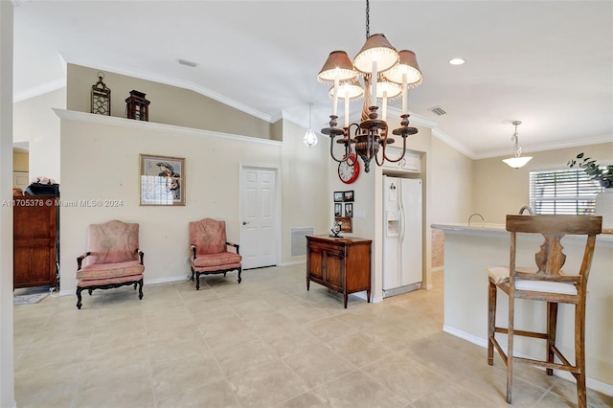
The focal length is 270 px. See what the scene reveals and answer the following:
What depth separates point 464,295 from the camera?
2727 millimetres

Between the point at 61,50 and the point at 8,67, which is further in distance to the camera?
the point at 61,50

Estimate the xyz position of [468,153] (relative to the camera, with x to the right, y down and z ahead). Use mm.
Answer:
(3662, -1134, 6121)

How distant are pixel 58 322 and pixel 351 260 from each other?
346cm

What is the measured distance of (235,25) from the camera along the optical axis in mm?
3094

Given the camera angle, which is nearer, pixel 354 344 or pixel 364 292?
pixel 354 344

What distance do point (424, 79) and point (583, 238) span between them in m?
2.33

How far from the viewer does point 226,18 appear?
300cm

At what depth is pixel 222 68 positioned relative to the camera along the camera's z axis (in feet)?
14.0

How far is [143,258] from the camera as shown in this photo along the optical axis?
4246 mm

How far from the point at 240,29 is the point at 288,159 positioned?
298 cm

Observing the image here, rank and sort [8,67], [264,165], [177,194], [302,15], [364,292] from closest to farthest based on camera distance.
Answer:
1. [8,67]
2. [302,15]
3. [364,292]
4. [177,194]
5. [264,165]

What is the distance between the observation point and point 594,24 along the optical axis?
2.24m

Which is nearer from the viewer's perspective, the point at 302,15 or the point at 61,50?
the point at 302,15

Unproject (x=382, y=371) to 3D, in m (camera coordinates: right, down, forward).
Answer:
(0.60, 1.32, 2.15)

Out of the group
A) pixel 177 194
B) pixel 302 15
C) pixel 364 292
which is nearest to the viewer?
pixel 302 15

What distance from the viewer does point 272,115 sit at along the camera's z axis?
19.4 ft

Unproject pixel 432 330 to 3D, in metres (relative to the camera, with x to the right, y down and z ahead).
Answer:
(1.33, 1.34, 2.86)

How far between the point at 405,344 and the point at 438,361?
1.08 ft

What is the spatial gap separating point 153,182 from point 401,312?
430 cm

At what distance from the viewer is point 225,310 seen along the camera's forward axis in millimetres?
3395

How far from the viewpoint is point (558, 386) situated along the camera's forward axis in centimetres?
197

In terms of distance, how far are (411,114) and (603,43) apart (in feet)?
6.55
